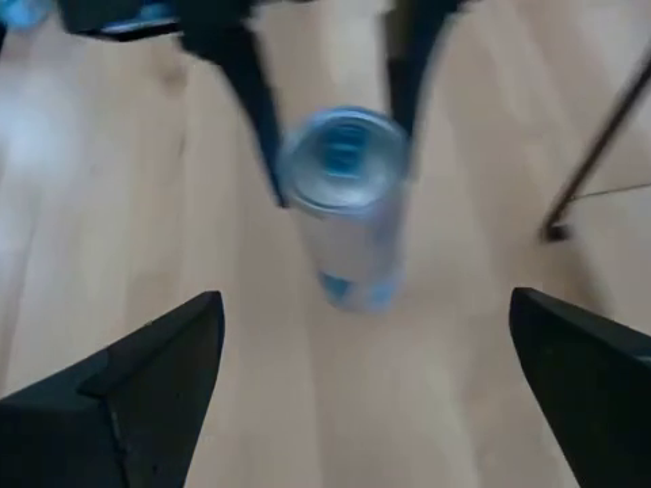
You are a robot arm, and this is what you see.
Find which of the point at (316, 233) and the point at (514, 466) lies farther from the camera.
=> That's the point at (514, 466).
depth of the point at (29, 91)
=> Estimated at 47.7 cm.
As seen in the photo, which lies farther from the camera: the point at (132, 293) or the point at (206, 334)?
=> The point at (132, 293), it's more distant.
